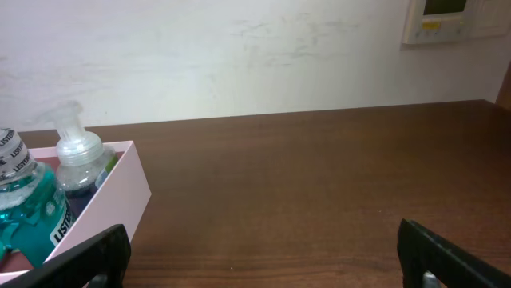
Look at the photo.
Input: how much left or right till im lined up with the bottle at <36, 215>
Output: From here, 17.6 centimeters to the left.
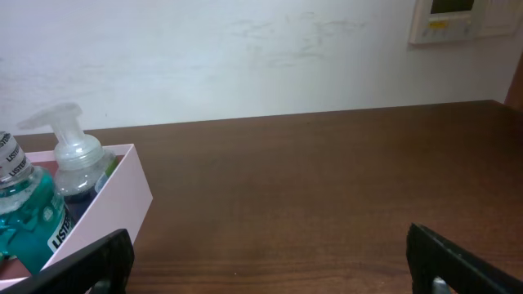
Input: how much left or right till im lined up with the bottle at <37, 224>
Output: From here, 17.7 centimeters to the left.
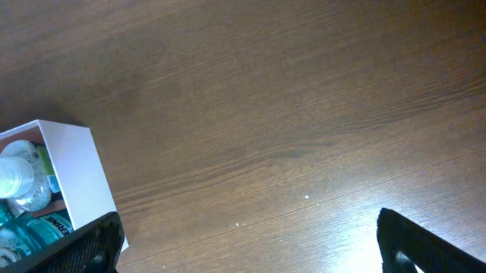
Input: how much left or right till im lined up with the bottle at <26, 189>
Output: From here, 22.7 centimeters to the left.
